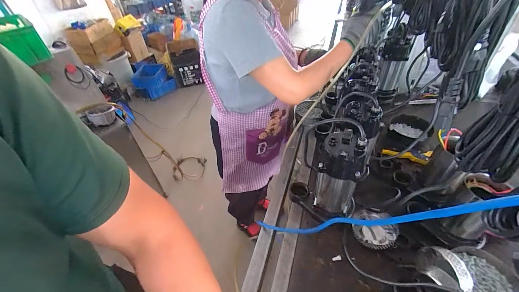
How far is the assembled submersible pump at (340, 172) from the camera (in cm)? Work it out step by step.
Edges: (342, 130), (339, 214)
True size ≈ 20.4 cm
Size in the image = √((342 − 339)² + (214 − 130)²) = 84 px
Focal length ≈ 230 px
Distance = focal length × true size ÷ size in the image = 230 × 20.4 ÷ 84 = 55.9 cm
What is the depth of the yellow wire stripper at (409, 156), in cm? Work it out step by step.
Edges: (380, 153), (431, 156)
True size ≈ 17.2 cm
Size in the image = √((431 − 380)² + (156 − 153)²) = 51 px
Distance = focal length × true size ÷ size in the image = 230 × 17.2 ÷ 51 = 77.6 cm
